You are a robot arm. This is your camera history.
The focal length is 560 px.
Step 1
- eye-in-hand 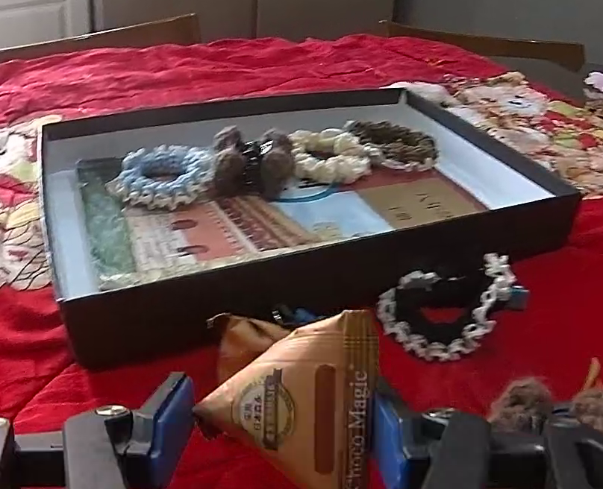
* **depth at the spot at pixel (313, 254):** 25.4cm
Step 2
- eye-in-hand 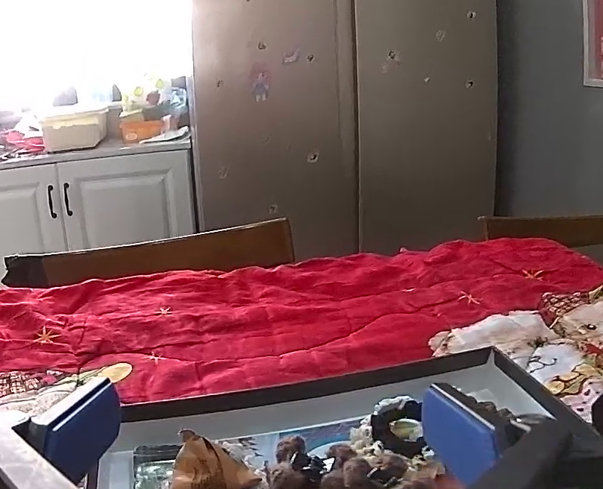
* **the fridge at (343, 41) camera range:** 146.2cm
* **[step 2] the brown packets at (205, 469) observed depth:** 29.8cm
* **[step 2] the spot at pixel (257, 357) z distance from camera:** 51.0cm
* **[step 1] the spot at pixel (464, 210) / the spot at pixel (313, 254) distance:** 15.9cm
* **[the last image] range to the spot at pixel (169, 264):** 86.1cm
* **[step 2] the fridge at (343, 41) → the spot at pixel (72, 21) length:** 122.3cm
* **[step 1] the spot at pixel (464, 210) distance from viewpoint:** 36.9cm
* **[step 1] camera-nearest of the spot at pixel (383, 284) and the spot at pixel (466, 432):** The spot at pixel (466, 432)
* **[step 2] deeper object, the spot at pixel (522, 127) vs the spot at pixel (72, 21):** The spot at pixel (72, 21)
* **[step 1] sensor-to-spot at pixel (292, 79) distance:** 61.6cm
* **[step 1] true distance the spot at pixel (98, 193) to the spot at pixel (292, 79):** 33.0cm
